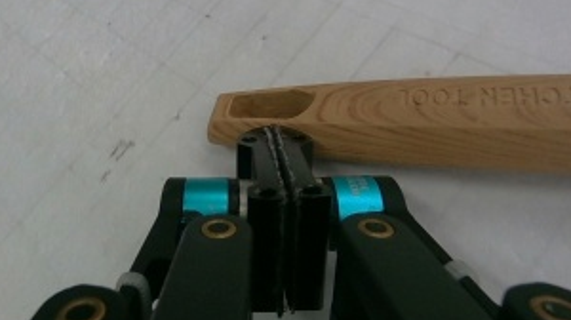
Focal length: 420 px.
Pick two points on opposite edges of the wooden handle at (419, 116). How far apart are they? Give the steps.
Actual span ≈ 2.0 cm
Edge pixels: (419, 80), (419, 164)
Span in the image = 164 − 80 = 84 px
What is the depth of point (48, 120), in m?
0.15
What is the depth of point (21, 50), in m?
0.17
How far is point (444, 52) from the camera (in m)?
0.11
